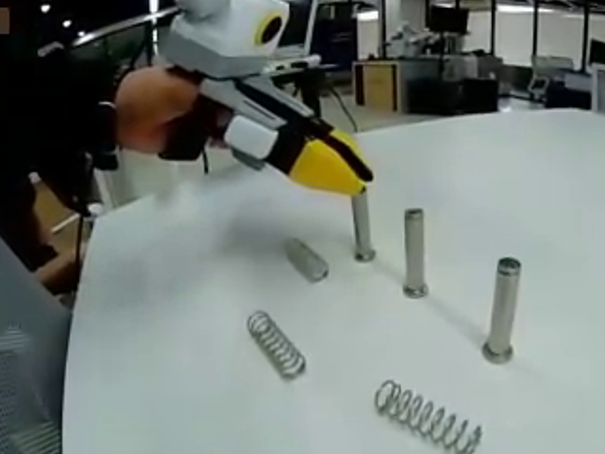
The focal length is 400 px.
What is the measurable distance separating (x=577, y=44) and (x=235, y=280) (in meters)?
6.15

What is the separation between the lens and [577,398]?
0.484 ft

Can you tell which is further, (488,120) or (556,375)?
(488,120)

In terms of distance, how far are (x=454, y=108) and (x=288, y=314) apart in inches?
188.19

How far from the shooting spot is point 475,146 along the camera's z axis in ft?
1.87

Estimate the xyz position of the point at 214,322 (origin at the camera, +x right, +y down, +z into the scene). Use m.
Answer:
(-0.062, 0.062, 0.268)

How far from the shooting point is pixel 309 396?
192 millimetres

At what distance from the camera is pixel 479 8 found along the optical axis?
5347 mm

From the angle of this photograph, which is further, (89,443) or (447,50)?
(447,50)

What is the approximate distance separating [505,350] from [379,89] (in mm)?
5004

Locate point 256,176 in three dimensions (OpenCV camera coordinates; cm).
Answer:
(-6.7, -7.2, 56.8)

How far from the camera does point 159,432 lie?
7.39 inches

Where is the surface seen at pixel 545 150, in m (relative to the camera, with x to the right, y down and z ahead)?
(0.367, -0.137, 0.540)

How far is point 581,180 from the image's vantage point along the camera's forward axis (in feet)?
1.35

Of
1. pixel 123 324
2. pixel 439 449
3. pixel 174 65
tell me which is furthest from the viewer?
pixel 123 324

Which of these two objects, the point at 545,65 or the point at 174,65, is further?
the point at 545,65

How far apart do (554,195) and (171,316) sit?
394 millimetres

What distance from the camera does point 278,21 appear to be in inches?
10.52

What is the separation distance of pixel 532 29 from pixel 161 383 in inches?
256.11

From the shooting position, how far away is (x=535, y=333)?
19.6 centimetres

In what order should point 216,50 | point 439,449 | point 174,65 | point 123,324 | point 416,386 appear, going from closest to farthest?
point 439,449, point 416,386, point 216,50, point 174,65, point 123,324

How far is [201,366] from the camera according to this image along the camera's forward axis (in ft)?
0.75

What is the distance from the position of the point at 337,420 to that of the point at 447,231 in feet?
0.69
